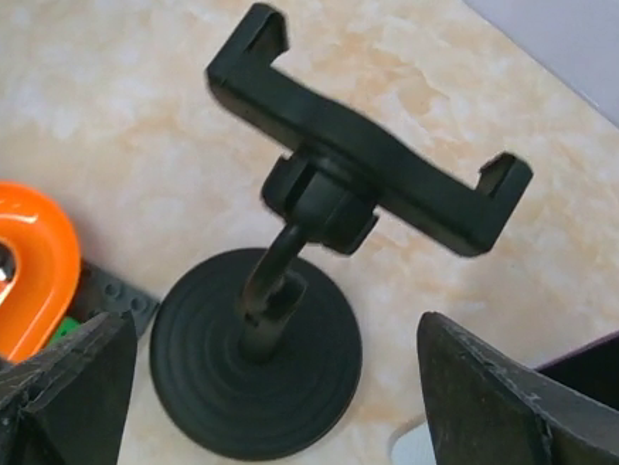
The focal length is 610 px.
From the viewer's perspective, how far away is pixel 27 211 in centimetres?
31.3

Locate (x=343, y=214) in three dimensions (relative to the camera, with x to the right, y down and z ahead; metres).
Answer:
(0.007, -0.004, 0.139)

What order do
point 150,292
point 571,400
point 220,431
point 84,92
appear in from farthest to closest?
1. point 84,92
2. point 150,292
3. point 220,431
4. point 571,400

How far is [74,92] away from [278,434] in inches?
9.25

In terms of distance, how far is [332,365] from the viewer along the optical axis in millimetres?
320

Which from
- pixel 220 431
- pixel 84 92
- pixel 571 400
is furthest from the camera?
pixel 84 92

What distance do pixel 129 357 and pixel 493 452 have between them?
0.280 ft

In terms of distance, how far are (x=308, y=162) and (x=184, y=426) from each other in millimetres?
211

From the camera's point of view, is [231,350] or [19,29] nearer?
[231,350]

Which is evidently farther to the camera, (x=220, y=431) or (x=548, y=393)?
(x=220, y=431)

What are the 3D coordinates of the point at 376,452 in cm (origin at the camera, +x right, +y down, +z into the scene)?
(3.5, 11.6, 32.3)

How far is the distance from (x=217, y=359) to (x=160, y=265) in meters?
0.066

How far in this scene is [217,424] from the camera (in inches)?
11.96

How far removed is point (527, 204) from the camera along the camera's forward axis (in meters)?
0.381

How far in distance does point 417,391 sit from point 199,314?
126mm

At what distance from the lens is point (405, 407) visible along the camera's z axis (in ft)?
1.092

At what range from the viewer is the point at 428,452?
0.319m

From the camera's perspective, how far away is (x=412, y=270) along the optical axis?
14.13 inches

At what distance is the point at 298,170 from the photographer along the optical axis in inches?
5.46

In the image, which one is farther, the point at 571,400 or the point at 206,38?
the point at 206,38

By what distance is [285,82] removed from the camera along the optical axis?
0.138 metres

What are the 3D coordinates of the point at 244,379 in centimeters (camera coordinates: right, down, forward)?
(-3.4, 7.5, 31.0)

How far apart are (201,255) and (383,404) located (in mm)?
129
